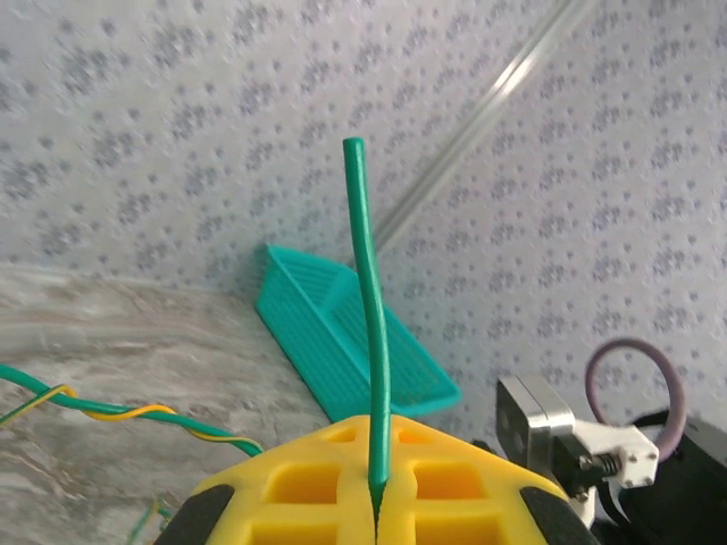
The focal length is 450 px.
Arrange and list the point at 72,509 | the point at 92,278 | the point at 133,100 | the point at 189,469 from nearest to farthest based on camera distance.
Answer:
1. the point at 72,509
2. the point at 189,469
3. the point at 133,100
4. the point at 92,278

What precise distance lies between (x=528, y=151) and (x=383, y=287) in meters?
0.384

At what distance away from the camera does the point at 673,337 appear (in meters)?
0.655

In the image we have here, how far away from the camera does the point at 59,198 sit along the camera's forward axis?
0.480 m

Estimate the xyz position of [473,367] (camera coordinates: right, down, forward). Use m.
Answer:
(0.191, 0.173, 0.818)

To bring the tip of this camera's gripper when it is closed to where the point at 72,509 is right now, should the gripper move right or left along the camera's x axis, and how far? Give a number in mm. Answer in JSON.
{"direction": "left", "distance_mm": 226}

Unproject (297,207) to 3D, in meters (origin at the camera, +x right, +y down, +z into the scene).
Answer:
(-0.119, -0.109, 0.736)

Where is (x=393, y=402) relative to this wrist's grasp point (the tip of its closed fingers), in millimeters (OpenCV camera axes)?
(43, 198, 712)

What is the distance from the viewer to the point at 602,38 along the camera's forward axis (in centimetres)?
75.1

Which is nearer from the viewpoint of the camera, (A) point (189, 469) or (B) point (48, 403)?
(B) point (48, 403)

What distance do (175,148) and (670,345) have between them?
736 millimetres

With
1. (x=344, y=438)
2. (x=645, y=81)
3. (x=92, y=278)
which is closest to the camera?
(x=344, y=438)

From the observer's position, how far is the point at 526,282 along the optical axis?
2.593ft

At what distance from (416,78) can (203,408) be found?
568 millimetres

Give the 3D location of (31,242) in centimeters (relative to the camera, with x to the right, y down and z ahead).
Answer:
(-37.8, -3.5, 49.3)

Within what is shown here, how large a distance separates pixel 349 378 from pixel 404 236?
397 millimetres

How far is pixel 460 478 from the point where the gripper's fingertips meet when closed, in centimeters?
2.7

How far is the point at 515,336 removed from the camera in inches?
31.07

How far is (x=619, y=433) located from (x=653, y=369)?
0.572 metres

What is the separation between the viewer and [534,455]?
0.684ft

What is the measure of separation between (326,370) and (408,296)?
1.026 feet

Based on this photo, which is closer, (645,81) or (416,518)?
(416,518)

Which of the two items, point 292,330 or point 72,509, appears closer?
point 72,509

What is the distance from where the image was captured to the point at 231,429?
50.4 centimetres

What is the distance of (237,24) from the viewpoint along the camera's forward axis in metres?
0.476

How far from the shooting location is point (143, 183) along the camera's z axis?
1.746 feet

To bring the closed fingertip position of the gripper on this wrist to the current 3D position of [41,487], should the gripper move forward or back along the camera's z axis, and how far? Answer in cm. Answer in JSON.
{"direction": "forward", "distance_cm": 23.9}
